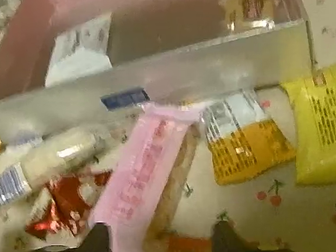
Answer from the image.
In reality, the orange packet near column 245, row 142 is 4.3 centimeters wide.
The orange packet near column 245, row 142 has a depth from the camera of 22.9 centimeters.
